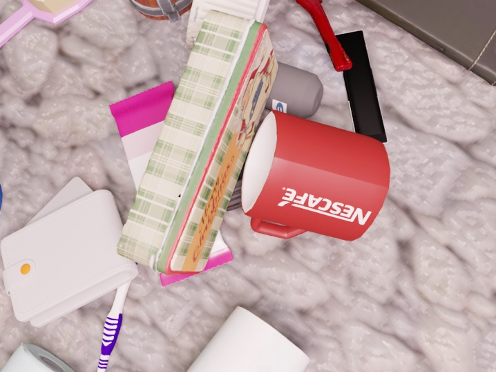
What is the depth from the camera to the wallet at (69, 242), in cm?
58.2
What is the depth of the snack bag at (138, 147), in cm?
60.3
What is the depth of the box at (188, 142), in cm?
51.7
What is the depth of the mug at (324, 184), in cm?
53.4
